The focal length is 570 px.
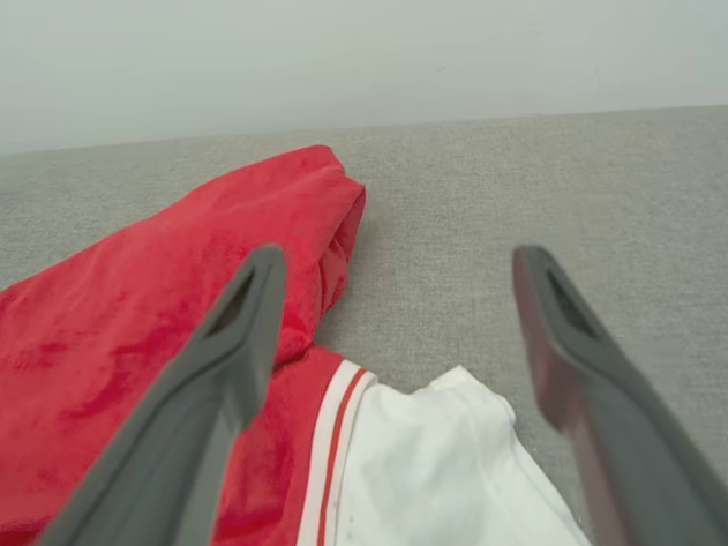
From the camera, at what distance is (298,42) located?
0.61m

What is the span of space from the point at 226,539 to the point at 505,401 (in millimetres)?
126

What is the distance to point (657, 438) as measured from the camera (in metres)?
0.07

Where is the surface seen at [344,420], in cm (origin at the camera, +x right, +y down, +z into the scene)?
(-0.8, 5.8, 23.1)

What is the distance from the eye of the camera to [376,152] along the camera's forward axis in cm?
43.3

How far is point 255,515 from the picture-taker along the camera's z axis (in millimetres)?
222

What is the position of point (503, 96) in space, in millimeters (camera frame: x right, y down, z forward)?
(158, -202, 623)

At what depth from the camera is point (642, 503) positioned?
6.4cm

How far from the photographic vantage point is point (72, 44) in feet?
2.12

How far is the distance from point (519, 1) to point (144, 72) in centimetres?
43.3

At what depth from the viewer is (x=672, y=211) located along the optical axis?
1.090 ft

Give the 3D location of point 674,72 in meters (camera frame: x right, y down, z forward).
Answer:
(0.338, -0.219, 0.580)

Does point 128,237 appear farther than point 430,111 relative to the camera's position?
No

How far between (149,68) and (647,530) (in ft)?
2.32

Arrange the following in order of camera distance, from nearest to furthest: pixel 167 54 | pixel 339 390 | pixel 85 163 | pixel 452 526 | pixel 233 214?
pixel 452 526
pixel 339 390
pixel 233 214
pixel 85 163
pixel 167 54

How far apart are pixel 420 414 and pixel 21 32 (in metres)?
0.68

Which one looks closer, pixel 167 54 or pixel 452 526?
pixel 452 526

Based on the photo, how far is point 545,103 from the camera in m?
0.62

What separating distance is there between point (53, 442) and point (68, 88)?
0.56 meters

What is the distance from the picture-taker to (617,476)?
0.07 meters

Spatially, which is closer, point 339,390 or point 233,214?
point 339,390

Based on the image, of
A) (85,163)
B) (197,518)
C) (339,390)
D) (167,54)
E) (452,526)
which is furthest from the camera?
(167,54)

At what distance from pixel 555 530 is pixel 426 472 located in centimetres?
5.1
